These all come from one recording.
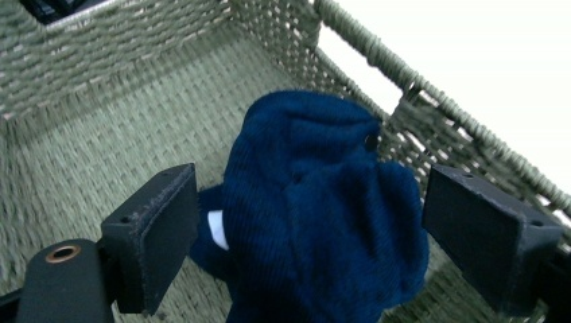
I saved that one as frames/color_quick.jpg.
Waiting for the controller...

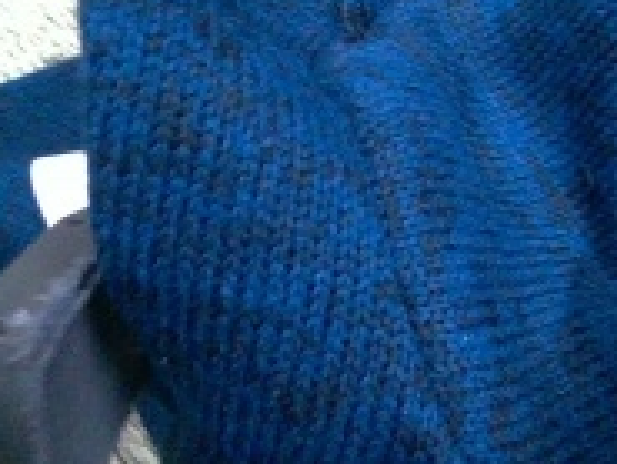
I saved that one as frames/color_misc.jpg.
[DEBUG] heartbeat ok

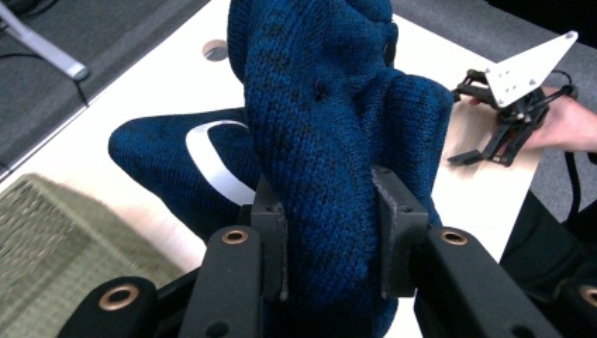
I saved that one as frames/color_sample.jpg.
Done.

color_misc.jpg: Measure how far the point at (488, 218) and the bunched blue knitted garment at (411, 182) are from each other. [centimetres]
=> 1.1 cm.
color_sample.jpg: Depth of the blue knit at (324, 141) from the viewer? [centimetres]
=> 7.8 cm.
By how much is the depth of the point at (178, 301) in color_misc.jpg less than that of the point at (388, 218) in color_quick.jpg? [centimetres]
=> 7.2 cm.
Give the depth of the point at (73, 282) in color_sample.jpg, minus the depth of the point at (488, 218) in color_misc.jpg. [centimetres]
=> 27.8 cm.
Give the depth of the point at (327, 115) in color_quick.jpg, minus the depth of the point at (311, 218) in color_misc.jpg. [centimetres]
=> 10.3 cm.
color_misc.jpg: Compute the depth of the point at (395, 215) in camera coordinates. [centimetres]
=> 7.7 cm.
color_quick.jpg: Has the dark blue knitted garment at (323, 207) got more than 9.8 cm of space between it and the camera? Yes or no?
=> Yes.
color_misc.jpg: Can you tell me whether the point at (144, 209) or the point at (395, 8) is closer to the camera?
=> The point at (144, 209).
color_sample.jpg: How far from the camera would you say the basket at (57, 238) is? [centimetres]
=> 37.1 cm.
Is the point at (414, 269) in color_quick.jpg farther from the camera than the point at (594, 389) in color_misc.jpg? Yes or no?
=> Yes.
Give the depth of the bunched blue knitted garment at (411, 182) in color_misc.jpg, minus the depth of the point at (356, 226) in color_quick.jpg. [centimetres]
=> -7.0 cm.
